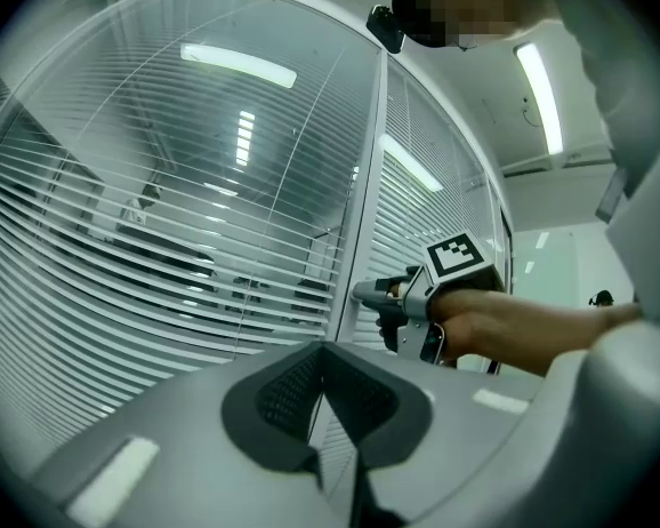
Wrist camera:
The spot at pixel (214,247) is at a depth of 22.1 cm.
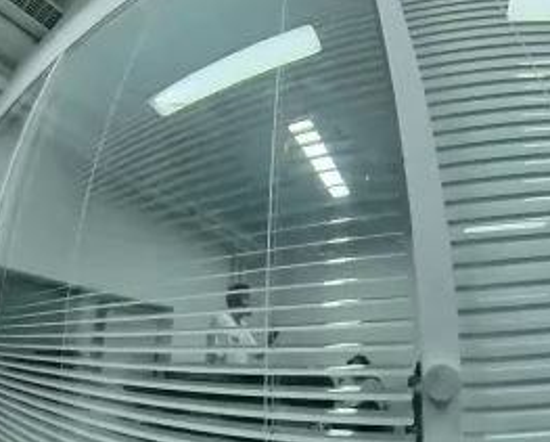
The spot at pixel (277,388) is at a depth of 31.3 cm.
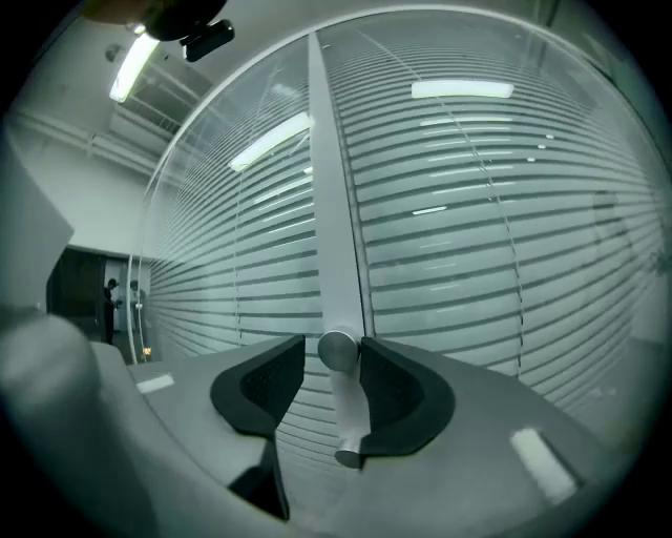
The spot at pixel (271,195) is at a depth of 20.3 cm.
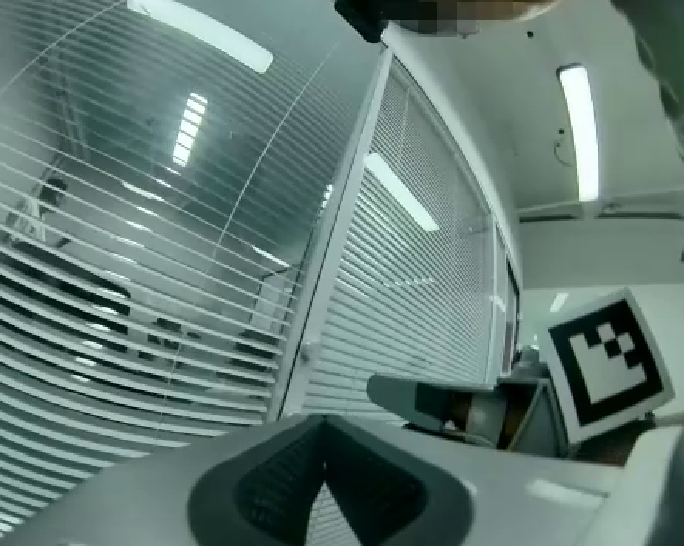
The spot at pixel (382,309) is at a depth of 54.1 cm.
